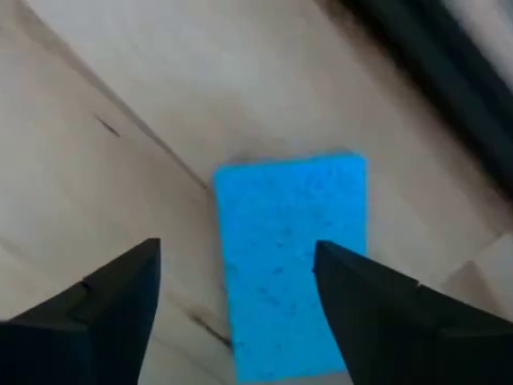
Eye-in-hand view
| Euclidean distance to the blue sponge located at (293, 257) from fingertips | 53 mm. |
